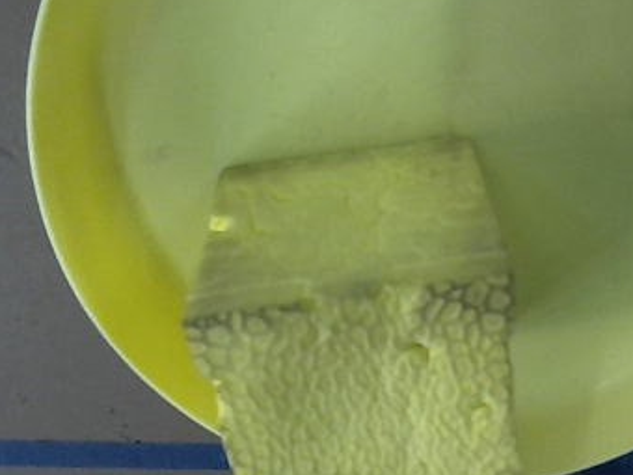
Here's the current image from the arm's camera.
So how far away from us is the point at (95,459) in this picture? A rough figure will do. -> 253 mm
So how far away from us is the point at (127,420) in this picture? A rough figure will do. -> 245 mm
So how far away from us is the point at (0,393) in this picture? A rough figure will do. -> 242 mm
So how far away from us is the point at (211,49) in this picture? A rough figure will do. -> 191 mm
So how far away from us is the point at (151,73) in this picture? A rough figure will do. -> 194 mm
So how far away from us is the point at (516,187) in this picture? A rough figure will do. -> 205 mm
